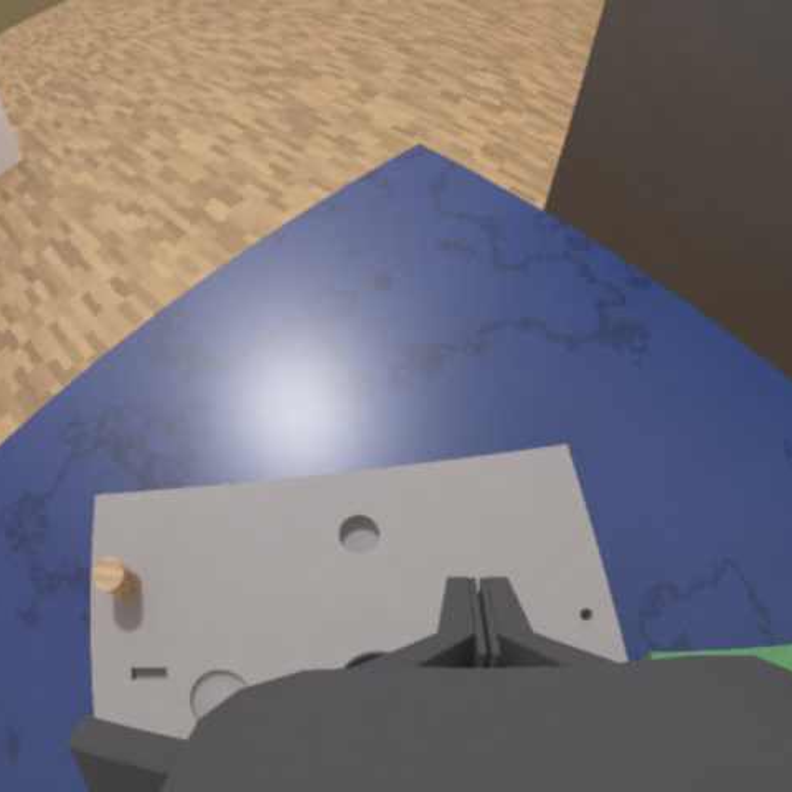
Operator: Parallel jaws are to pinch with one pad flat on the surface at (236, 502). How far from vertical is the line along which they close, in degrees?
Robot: 0 degrees
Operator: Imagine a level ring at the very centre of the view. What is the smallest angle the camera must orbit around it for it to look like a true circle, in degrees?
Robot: 32 degrees
